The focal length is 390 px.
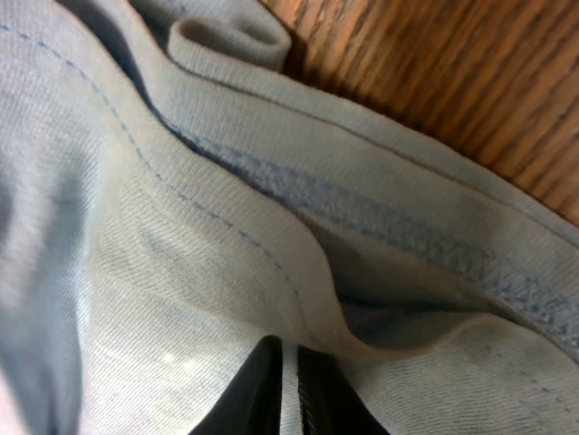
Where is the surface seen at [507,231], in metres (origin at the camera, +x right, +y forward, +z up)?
(0.038, 0.068, -0.002)

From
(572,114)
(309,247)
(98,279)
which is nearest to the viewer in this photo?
(572,114)

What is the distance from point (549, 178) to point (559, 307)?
24 mm

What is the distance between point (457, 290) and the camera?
0.245ft

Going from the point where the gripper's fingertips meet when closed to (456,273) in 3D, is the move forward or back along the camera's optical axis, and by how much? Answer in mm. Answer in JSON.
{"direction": "back", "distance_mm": 22}

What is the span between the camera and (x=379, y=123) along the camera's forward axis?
69mm

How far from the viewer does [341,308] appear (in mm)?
86

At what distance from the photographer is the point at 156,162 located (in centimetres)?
8.6

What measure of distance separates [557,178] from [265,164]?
51 mm

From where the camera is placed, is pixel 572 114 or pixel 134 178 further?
pixel 134 178

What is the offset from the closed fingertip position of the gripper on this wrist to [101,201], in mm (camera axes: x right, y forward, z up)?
(-48, 5, 39)

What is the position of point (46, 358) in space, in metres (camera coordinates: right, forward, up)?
(-0.091, 0.146, -0.053)

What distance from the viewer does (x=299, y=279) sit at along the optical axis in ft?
0.27

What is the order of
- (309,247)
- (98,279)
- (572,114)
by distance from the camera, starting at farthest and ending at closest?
(98,279)
(309,247)
(572,114)

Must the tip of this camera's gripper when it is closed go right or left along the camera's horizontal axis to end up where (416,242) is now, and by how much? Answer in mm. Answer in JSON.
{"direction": "right", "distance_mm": 24}

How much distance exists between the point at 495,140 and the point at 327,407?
51 millimetres

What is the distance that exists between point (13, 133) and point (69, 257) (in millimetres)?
37

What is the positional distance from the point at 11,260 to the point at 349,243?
11.1 centimetres

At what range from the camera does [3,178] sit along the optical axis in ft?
0.35

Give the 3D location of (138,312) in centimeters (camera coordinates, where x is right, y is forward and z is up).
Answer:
(-4.2, 10.8, -2.6)

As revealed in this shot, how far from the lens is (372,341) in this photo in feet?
0.27

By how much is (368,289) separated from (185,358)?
57 millimetres

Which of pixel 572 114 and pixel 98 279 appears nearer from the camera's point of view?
pixel 572 114

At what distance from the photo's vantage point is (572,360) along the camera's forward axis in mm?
71

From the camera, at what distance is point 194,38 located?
0.07 m

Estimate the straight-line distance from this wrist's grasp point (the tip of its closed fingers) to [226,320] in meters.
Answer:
0.02
